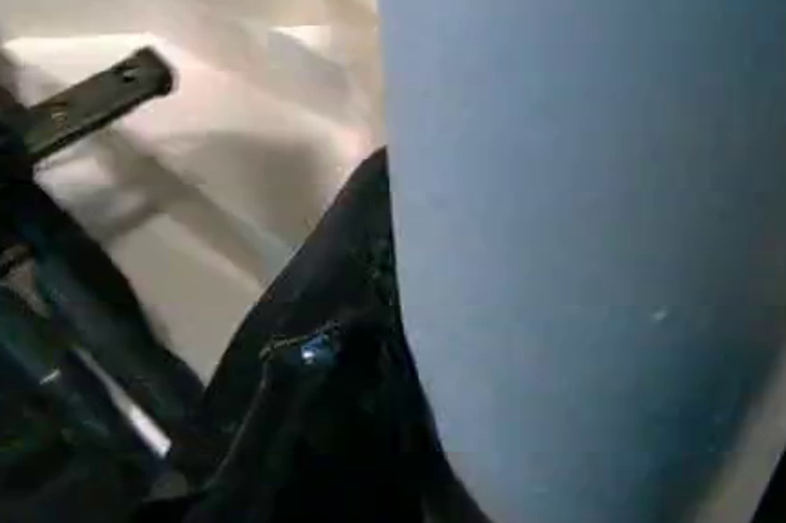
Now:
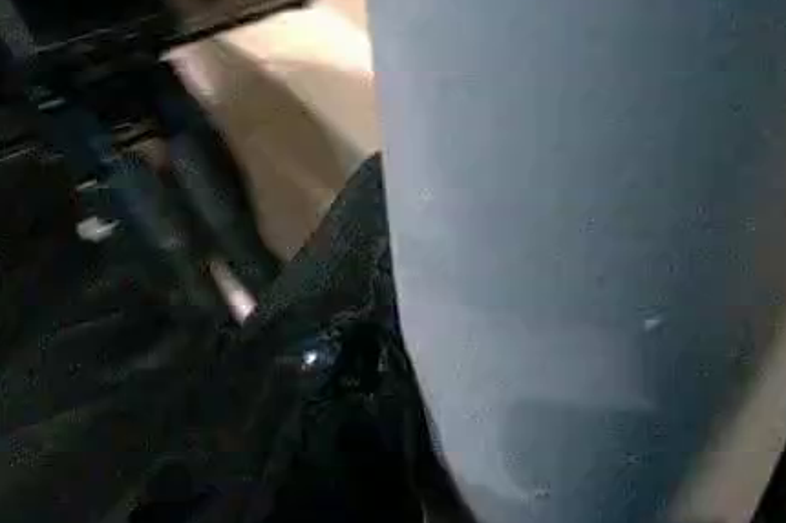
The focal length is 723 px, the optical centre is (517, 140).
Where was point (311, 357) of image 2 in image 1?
on the gripper
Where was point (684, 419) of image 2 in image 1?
on the gripper
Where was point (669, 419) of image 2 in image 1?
on the gripper
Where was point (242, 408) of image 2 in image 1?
on the gripper
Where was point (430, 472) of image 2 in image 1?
on the gripper
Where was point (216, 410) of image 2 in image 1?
on the gripper
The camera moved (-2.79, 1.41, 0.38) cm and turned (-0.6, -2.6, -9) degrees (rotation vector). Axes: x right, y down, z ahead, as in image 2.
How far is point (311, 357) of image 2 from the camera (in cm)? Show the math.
Same point in image 1: it moves with the camera, so can't triangulate
Depth ≈ 6.6 cm
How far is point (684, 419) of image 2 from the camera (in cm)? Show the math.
Same point in image 1: it moves with the camera, so can't triangulate
Depth ≈ 6.4 cm
